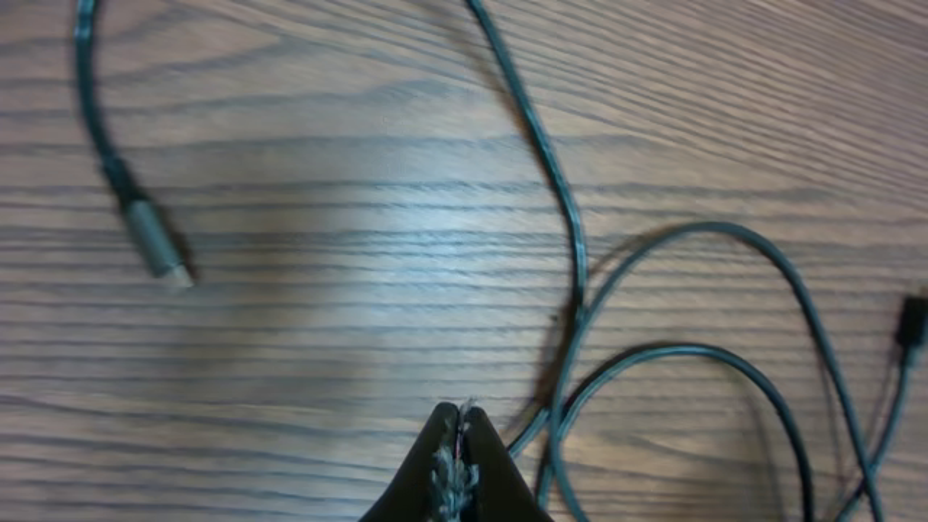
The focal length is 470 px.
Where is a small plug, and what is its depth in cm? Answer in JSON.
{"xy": [155, 245], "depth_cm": 13.5}
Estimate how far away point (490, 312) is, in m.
0.173
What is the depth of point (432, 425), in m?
0.081
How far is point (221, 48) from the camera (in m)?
0.148
